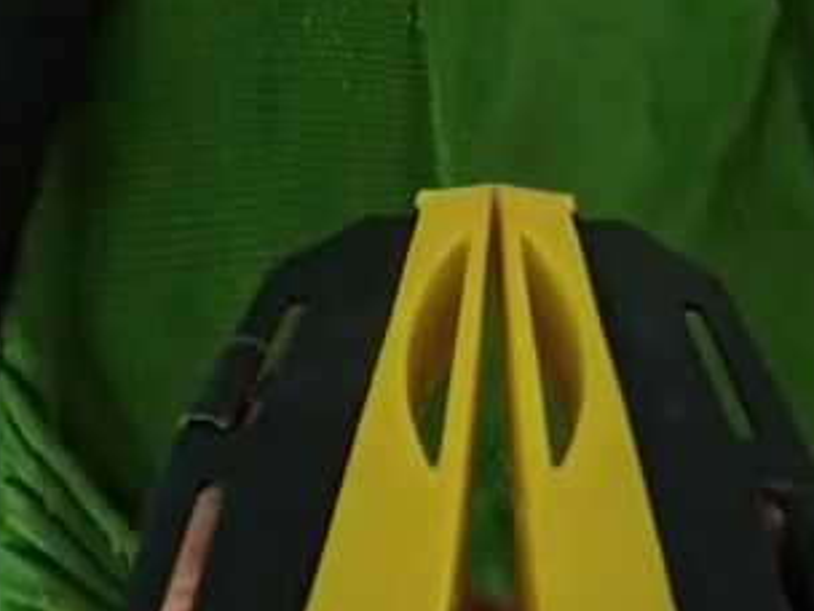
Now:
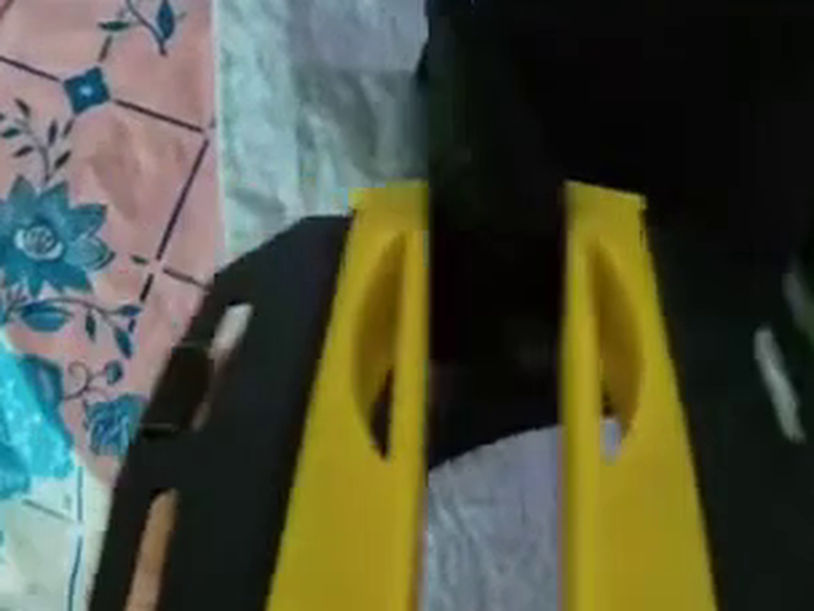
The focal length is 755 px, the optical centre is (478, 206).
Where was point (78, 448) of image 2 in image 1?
out of view
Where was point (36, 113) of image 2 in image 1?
out of view
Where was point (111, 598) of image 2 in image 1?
on the gripper
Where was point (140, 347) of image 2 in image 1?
out of view
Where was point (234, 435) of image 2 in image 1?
on the gripper
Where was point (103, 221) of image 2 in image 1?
out of view
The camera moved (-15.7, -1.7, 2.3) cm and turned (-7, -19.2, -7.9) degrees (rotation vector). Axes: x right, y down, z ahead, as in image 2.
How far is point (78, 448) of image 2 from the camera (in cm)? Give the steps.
In image 1: out of view, so can't triangulate
Estimated depth ≈ 16.9 cm
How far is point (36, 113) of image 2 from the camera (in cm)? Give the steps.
In image 1: out of view, so can't triangulate
Estimated depth ≈ 18.6 cm
